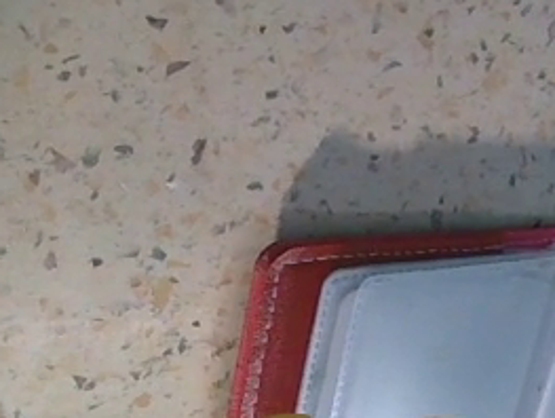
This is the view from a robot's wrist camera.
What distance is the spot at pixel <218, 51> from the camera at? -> about 12.8 centimetres
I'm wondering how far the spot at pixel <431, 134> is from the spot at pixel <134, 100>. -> about 6.0 centimetres
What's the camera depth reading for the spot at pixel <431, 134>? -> about 15.5 centimetres
